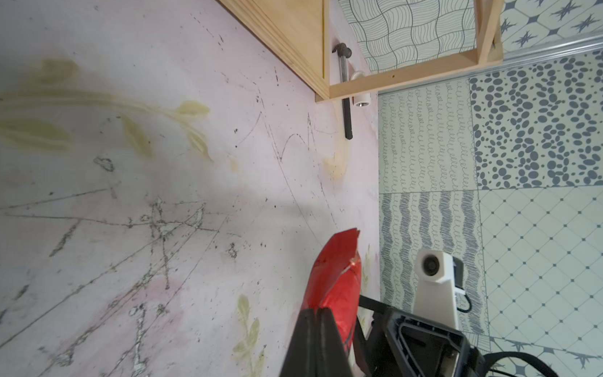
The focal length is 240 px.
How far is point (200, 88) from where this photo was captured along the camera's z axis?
194 millimetres

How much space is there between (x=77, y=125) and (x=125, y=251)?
0.067 m

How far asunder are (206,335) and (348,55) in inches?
18.58

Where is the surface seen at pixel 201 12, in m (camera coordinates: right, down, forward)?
(-0.079, -0.131, 0.197)

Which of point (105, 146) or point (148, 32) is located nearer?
point (105, 146)

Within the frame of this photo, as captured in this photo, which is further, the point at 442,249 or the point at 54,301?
the point at 442,249

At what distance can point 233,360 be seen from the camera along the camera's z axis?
0.213 meters

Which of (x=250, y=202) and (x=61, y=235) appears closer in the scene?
(x=61, y=235)

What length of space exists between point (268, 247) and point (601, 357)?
77.8 cm

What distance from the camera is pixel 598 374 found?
496 mm

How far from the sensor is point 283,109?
293mm

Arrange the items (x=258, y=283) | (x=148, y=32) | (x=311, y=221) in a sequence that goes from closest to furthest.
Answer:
1. (x=148, y=32)
2. (x=258, y=283)
3. (x=311, y=221)

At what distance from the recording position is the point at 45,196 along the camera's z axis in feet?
0.393

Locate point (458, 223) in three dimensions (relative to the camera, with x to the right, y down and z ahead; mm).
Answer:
(447, 92, 668)

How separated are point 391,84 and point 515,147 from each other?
0.555 meters

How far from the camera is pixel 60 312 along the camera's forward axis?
0.403ft

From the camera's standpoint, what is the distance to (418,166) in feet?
2.443

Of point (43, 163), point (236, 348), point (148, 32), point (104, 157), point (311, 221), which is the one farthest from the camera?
point (311, 221)

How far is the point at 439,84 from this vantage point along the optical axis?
2.444 ft

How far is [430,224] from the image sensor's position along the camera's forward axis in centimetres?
70.5

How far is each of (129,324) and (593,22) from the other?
3.197ft

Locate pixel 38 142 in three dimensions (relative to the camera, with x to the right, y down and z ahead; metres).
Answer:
(-0.120, -0.020, 0.118)

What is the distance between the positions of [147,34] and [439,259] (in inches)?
12.28
